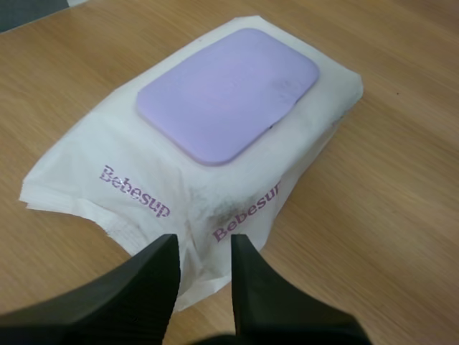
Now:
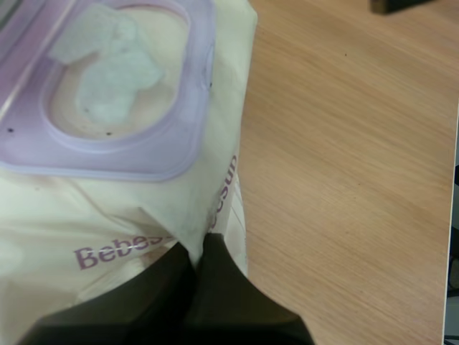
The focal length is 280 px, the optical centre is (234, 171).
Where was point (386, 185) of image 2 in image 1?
[422, 217]
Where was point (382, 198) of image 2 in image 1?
[416, 228]
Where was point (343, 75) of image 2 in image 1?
[393, 112]
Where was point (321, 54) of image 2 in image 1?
[374, 92]
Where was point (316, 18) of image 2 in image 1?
[374, 58]
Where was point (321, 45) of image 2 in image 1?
[375, 84]
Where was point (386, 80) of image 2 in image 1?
[437, 121]
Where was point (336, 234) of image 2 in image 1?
[366, 253]
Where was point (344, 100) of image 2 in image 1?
[391, 135]
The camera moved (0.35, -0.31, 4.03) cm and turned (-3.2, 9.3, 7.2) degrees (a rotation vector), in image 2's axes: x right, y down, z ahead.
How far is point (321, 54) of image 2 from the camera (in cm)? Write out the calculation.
Same point in image 1: (374, 92)
Lens distortion: small
With the camera's turn undone = (374, 92) rotated by (3.2, -9.3, -7.2) degrees = (312, 67)
Parallax in y = 67 - 54 = 13 px
Pixels from centre = 67 - 171 = -104 px
Depth = (focal length · move down - pixels from centre · move ahead) / parallax = (280 · (-0.31) - (-104) · 4.03) / 13 = (-86.8 - (-419.12)) / 13 = 332.32 / 13 = 25.6 cm
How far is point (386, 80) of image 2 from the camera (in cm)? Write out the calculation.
Same point in image 1: (437, 121)
Lens distortion: small
With the camera's turn undone = (437, 121) rotated by (3.2, -9.3, -7.2) degrees = (369, 90)
Parallax in x = 369 - 386 = -17 px
Pixels from centre = 369 - 234 = 135 px
Depth = (focal length · move right - pixels from centre · move ahead) / parallax = (280 · 0.35 - 135 · 4.03) / (-17) = (98 - 544.05) / (-17) = -446.05 / (-17) = 26.2 cm
